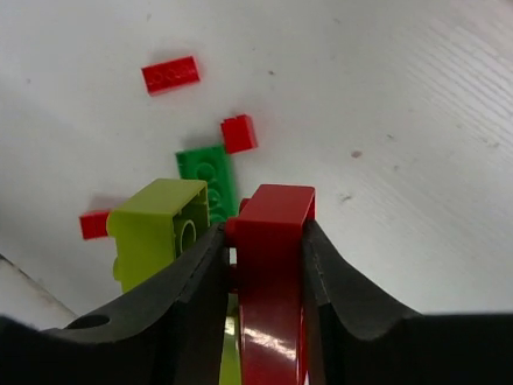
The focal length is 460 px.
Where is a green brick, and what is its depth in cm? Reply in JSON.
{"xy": [163, 218], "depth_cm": 13.7}
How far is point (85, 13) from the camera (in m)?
0.291
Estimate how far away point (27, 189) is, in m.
0.314
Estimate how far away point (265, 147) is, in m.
0.284
